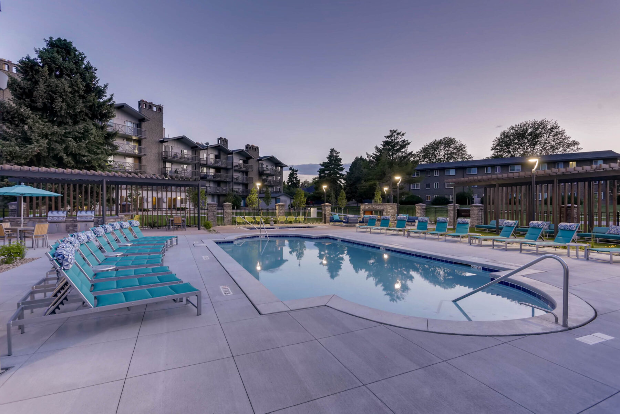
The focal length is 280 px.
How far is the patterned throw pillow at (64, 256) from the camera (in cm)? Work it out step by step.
Edges: (64, 242), (64, 270)
Physical size ≈ 32.3 cm
Size in the image = 270 - 242 = 28 px
Depth = focal length · physical size / size in the image = 280 · 32.3 / 28 = 323.0 cm
